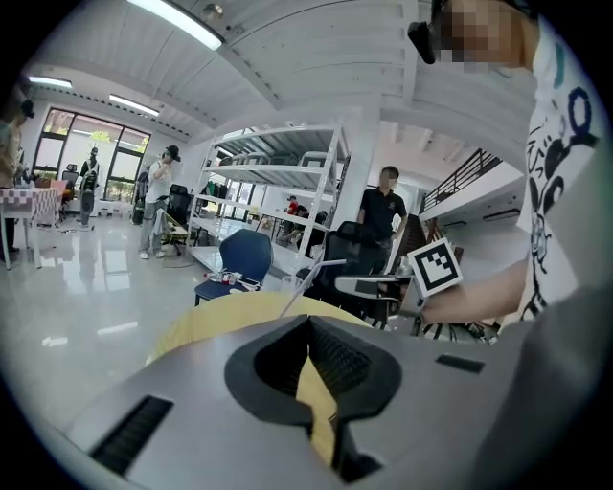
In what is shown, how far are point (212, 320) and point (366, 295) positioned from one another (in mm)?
356

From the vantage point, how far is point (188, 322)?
257mm

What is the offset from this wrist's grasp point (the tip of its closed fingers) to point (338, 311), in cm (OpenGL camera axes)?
(11.7, -21.1, -42.1)

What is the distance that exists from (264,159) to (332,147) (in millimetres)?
837

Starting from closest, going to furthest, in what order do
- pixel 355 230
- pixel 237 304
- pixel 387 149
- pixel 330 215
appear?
pixel 237 304 < pixel 355 230 < pixel 330 215 < pixel 387 149

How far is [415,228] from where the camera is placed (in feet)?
16.283

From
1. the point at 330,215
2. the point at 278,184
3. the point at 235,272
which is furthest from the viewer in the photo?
the point at 278,184

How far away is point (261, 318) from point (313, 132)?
1.508 meters

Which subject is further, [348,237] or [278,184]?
[278,184]

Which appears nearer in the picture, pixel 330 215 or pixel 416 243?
pixel 330 215

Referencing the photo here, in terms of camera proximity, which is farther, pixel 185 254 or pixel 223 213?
pixel 223 213

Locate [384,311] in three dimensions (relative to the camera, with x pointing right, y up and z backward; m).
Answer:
(0.142, -0.123, -0.232)

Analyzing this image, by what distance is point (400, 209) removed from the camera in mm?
1397

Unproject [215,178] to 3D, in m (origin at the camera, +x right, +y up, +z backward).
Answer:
(-3.803, 2.773, -5.196)

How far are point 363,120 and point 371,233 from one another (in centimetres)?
137.5

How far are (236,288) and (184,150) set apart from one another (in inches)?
217.48

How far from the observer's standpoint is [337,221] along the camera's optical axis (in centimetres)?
147.6

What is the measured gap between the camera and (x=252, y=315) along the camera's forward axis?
37.4cm

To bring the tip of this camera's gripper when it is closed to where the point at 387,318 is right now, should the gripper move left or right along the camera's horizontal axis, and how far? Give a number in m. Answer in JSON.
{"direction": "right", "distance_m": 0.128}

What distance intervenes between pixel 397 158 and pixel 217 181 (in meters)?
8.472

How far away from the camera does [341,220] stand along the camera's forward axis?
4.818ft

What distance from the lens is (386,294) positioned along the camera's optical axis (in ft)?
0.664

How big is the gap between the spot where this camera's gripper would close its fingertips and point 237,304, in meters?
0.377

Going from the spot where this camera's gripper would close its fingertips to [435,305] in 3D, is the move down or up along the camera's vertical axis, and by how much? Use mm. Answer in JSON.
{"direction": "down", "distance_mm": 35}

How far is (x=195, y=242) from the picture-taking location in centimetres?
246.8

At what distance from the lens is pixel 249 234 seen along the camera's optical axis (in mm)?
1181

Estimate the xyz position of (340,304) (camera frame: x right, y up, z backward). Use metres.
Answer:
(0.295, -0.530, -1.192)
